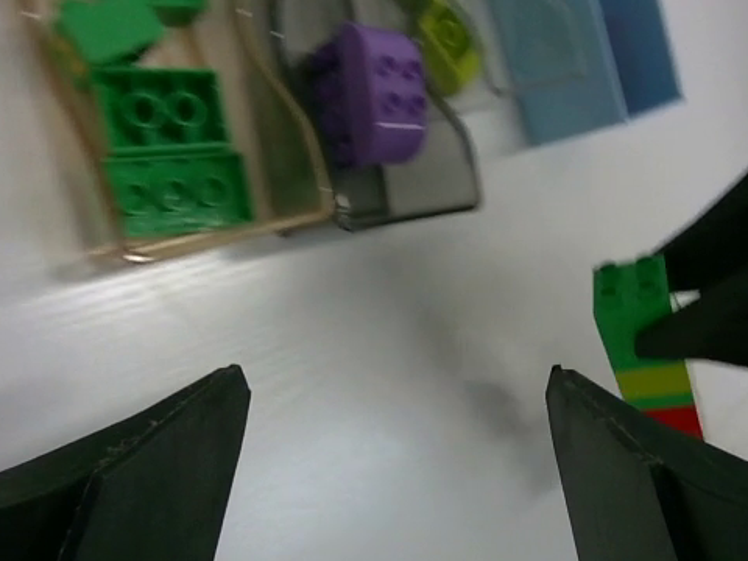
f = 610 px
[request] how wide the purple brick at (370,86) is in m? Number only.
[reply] 0.053
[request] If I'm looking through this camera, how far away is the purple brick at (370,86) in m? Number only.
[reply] 0.263
